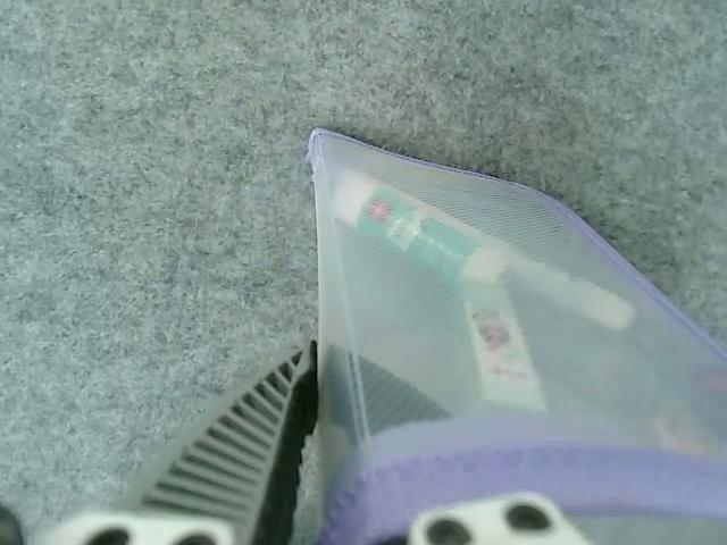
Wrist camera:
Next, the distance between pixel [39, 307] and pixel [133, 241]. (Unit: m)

Roughly 0.054 m

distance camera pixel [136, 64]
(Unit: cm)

Roughly 25.0 cm

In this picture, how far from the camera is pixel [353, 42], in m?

Roughly 0.261 m

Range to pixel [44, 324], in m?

Roughly 0.249 m

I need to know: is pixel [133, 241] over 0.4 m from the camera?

Nope

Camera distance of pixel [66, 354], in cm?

Roughly 25.0 cm

